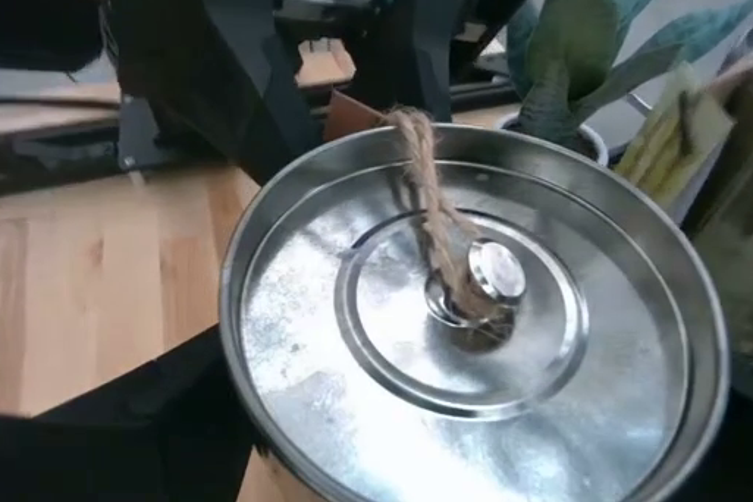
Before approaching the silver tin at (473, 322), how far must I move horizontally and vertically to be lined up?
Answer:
0.1 inches right, 0.8 inches up
